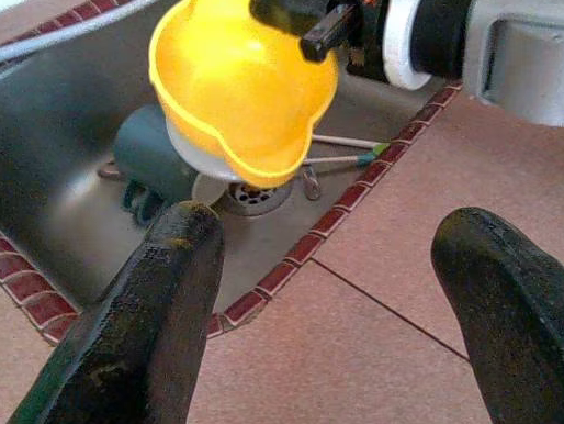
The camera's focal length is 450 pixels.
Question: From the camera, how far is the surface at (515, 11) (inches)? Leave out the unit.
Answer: 6.4

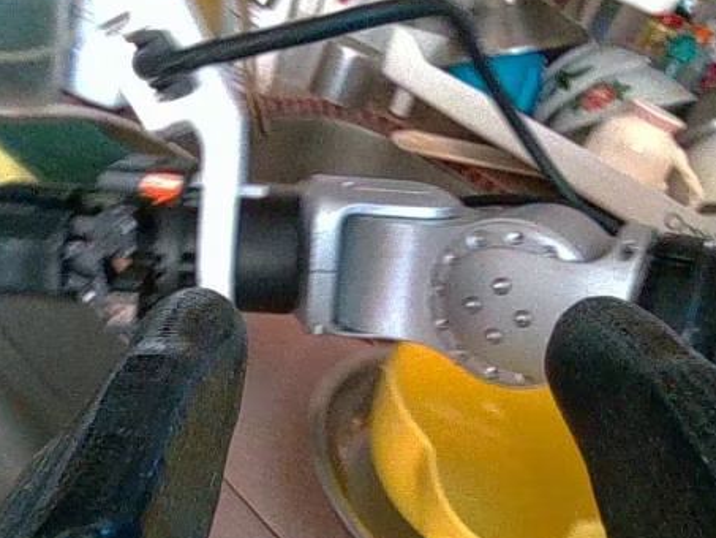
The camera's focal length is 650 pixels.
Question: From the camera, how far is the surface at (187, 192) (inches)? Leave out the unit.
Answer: 8.4

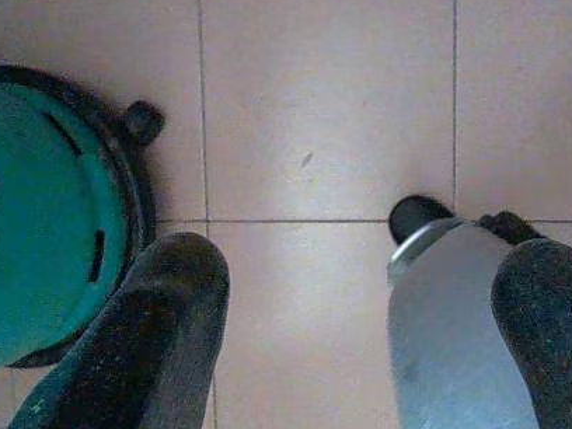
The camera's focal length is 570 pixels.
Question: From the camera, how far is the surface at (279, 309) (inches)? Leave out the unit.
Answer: 26.8

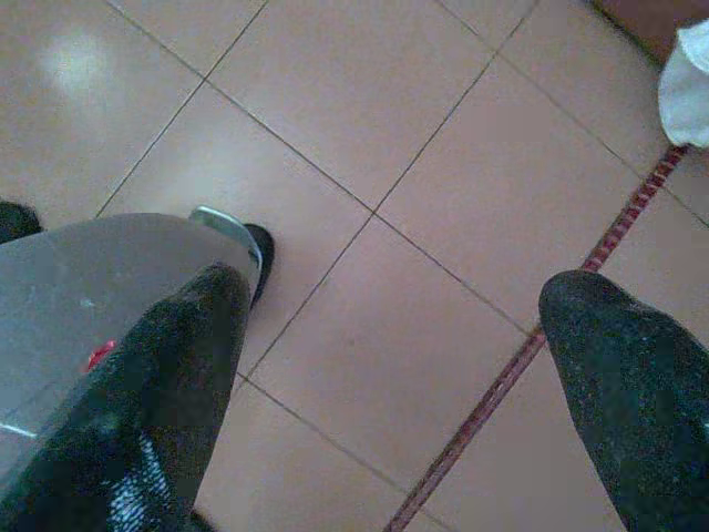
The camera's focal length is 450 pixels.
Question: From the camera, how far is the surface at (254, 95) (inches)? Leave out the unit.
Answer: 24.4

